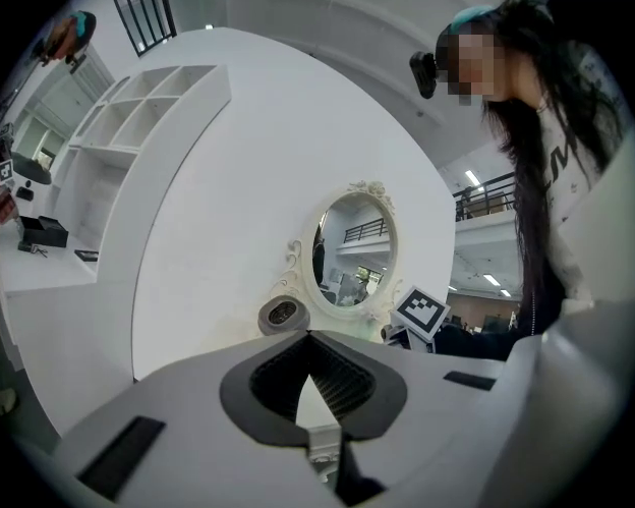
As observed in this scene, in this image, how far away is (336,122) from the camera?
29.94 inches

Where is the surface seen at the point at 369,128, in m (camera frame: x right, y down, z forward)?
(0.354, -0.831, 0.828)

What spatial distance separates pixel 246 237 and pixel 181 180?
1.488ft

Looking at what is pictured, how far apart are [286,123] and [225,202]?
554 mm

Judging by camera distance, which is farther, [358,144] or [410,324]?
[358,144]

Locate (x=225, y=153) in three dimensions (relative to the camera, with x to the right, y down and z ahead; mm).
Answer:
(-450, -499, 604)

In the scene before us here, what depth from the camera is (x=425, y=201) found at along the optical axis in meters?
0.916

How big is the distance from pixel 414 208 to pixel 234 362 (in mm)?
1099

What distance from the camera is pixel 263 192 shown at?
25.37 inches

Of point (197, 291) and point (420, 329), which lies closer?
point (420, 329)

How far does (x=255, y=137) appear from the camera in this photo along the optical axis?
64.4 centimetres

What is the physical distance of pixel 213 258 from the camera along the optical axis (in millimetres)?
577

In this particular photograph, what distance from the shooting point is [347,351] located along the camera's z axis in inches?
2.96

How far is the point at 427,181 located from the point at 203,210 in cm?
143.0

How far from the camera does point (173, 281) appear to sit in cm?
52.2

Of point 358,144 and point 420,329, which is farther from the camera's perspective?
point 358,144

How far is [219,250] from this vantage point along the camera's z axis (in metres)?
0.585
